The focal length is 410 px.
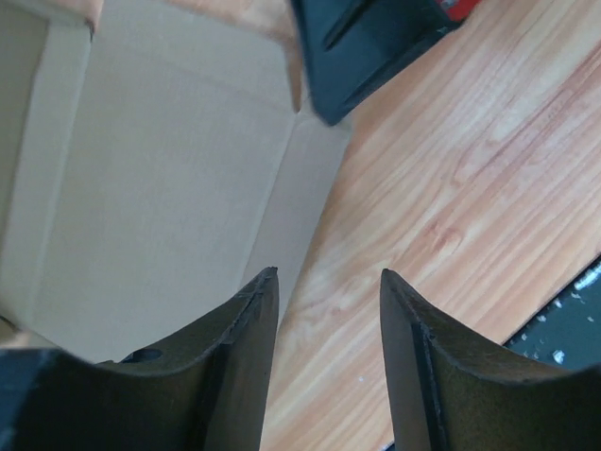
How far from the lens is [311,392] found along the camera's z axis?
235 mm

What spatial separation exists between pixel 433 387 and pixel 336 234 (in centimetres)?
14.7

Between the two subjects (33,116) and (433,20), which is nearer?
(433,20)

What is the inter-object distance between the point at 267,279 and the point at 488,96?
138 millimetres

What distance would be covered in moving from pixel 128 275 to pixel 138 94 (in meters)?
0.106

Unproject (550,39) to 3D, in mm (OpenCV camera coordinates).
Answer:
(113, -85, 176)

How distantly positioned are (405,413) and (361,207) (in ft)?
0.421

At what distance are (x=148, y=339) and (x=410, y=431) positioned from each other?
20.6cm

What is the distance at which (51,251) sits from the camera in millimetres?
265

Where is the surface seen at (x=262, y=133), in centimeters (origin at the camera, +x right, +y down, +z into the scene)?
(-2.0, -4.8, 21.8)

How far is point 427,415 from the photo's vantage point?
74 mm

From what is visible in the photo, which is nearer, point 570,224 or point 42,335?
point 570,224

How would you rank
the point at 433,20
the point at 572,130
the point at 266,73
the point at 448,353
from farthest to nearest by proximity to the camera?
the point at 266,73, the point at 572,130, the point at 433,20, the point at 448,353

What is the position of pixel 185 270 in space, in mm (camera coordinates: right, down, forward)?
(-66, 26, 243)

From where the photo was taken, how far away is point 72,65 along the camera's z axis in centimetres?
24.0

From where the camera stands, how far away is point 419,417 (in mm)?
81

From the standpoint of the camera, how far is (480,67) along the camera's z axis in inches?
7.30

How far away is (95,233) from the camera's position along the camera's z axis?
0.834 ft

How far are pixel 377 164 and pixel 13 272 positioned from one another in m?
0.242

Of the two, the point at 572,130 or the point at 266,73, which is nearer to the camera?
the point at 572,130

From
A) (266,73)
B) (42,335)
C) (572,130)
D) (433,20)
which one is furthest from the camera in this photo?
(42,335)

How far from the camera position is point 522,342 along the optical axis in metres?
0.199

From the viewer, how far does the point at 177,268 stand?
24.4cm
